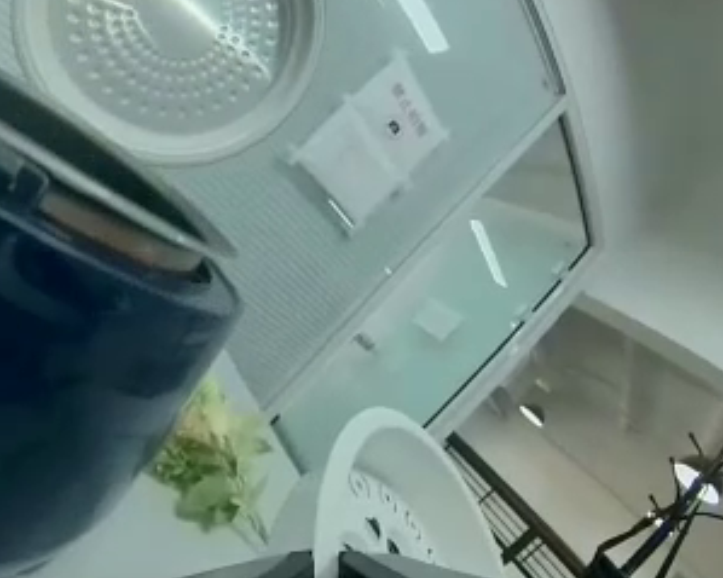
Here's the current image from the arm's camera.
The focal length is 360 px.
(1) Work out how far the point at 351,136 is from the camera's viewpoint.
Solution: 111.8 cm
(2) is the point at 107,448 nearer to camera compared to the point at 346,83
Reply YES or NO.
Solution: YES
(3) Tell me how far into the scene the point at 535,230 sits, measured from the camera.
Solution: 224.3 cm
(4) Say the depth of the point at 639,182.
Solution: 202.9 cm
